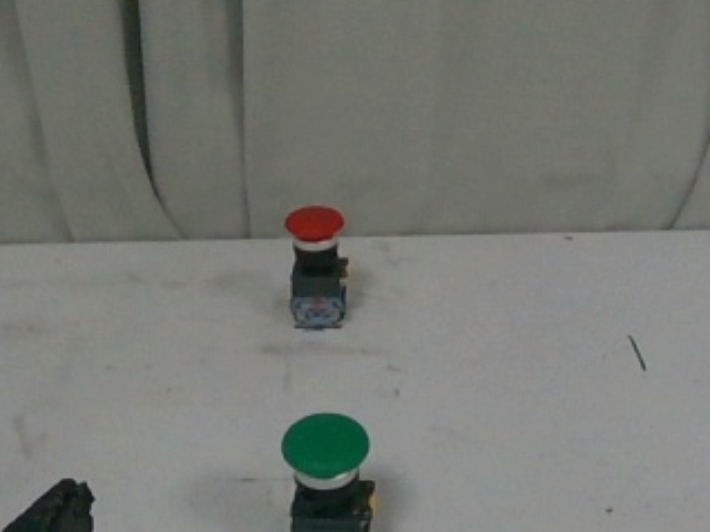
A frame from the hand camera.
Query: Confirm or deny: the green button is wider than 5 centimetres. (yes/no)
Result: no
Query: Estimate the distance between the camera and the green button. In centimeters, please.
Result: about 37.8 centimetres
